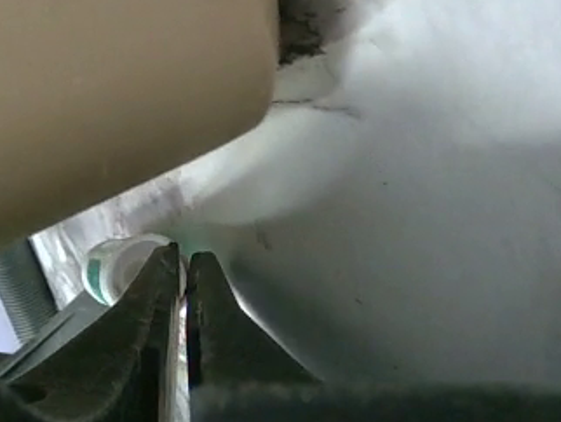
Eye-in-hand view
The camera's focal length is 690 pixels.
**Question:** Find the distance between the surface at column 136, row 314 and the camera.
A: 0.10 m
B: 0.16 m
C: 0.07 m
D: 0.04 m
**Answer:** A

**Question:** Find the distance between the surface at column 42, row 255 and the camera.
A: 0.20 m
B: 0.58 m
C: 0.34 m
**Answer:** B

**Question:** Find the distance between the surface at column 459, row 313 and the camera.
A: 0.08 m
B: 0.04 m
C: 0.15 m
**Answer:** A

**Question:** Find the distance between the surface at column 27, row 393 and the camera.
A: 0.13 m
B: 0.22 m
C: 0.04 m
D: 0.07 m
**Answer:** D

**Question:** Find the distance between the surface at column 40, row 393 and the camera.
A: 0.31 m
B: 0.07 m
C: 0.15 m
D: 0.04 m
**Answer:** B

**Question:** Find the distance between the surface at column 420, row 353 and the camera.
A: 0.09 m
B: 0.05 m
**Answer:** A

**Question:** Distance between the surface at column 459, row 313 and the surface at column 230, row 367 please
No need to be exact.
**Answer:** 0.03 m

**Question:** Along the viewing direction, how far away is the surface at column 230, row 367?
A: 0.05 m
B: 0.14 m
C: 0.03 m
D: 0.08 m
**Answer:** D

